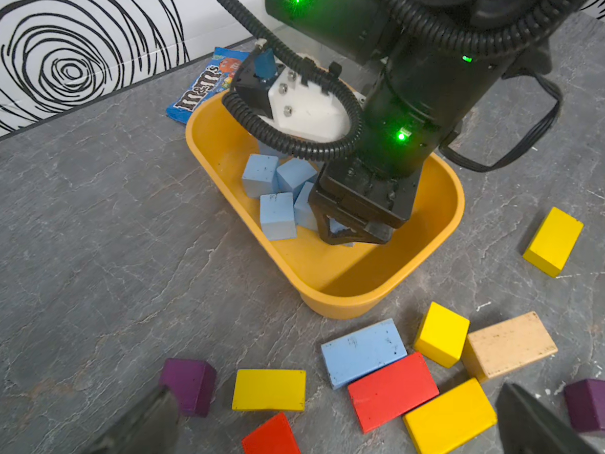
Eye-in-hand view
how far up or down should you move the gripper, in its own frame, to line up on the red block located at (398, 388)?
down 5.4 inches
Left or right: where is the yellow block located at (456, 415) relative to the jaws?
right
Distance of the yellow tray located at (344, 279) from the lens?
around 11.9 inches
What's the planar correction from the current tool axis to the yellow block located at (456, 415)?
right 3.3 inches, down 5.7 inches
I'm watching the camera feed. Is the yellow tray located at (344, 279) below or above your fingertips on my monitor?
above
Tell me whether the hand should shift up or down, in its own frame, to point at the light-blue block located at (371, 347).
down
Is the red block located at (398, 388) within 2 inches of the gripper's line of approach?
no
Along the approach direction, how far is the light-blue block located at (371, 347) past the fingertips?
around 4.8 inches
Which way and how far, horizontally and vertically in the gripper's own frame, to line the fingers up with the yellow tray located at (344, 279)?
right 0.3 inches, down 4.3 inches
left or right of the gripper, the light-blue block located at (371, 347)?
right
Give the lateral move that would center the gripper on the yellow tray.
right 0.3 inches
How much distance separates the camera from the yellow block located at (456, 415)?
around 9.4 inches
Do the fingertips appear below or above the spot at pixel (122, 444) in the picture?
above
